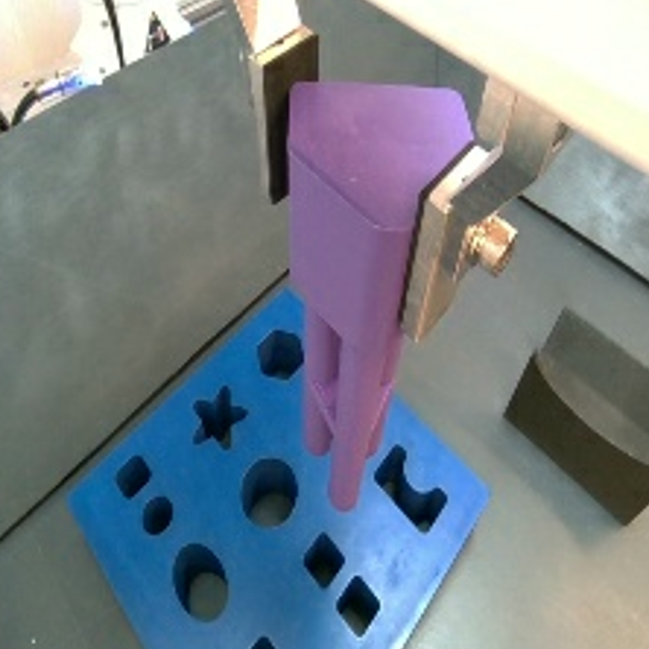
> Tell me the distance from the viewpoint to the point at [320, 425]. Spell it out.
Two hundred thirty-seven millimetres.
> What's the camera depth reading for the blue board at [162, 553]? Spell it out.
Three hundred nineteen millimetres.
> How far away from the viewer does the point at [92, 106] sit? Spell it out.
Three hundred ninety millimetres.
